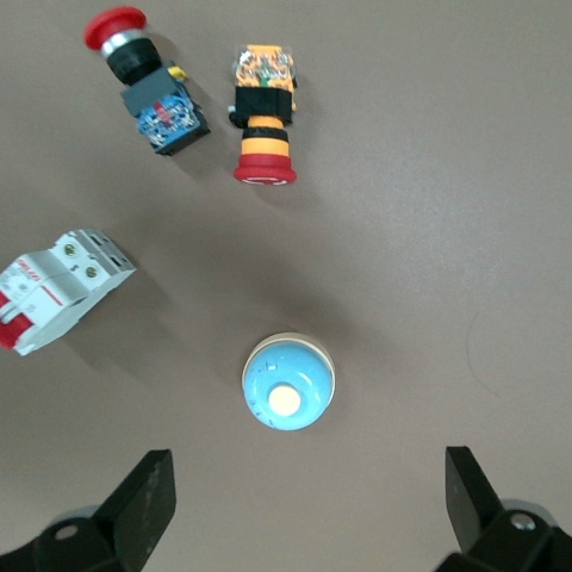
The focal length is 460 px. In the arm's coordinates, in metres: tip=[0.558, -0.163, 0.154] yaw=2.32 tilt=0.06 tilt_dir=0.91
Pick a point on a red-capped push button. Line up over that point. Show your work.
Red-capped push button: pixel (259, 167)
Going straight down, the gripper lands at: (319, 333)
Gap right in the image ~ -0.033 m
Gap up in the image ~ 0.111 m
Image right, in the arm's axes = (cos(yaw), sin(yaw)) = (cos(2.32), sin(2.32)) = (-0.681, 0.732)
Image up, in the arm's axes = (-sin(yaw), cos(yaw)) = (-0.732, -0.681)
Move = gap right * image right + gap up * image up = -0.033 * (-0.681, 0.732) + 0.111 * (-0.732, -0.681) = (-0.059, -0.100) m
Target = tip + move = (0.558, -0.163) + (-0.059, -0.100) = (0.499, -0.263) m
Length of the move = sqrt((-0.059)**2 + (-0.100)**2) = 0.116 m
Lined up before moving (within 0.02 m)? 0.116 >= 0.02, so no
